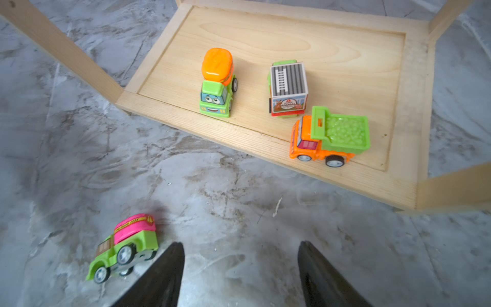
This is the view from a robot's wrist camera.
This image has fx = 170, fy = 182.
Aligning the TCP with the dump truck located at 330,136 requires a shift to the right.
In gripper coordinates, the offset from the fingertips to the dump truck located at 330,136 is 0.060 m right, 0.044 m up and 0.048 m forward.
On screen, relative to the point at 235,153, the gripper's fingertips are lower.
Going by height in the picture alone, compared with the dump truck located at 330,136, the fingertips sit lower.
